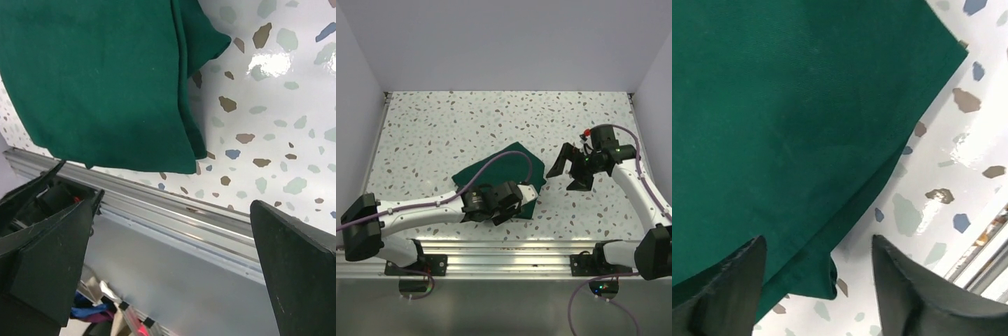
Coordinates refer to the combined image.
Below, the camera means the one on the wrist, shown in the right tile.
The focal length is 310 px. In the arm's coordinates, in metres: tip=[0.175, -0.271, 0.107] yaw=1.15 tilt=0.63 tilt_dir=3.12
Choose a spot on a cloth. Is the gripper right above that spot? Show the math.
Cloth: at (738, 117)
Spot straight below the gripper: (835, 219)
Gap right in the image ≈ -0.055 m
Gap up in the image ≈ 0.057 m
Image right, in the arm's axes = (cos(yaw), sin(yaw)) = (cos(1.15), sin(1.15)) = (0.408, 0.913)
Image up, in the arm's axes = (-sin(yaw), cos(yaw)) = (-0.913, 0.408)
Move = gap right · image right + gap up · image up = -0.055 · (0.408, 0.913) + 0.057 · (-0.913, 0.408) = (-0.074, -0.027) m
Target = tip + move = (0.175, -0.271) + (-0.074, -0.027) = (0.101, -0.298) m
Length of the move = √((-0.074)² + (-0.027)²) = 0.079 m
Lined up (within 0.02 m)? 0.079 ≥ 0.02, so no
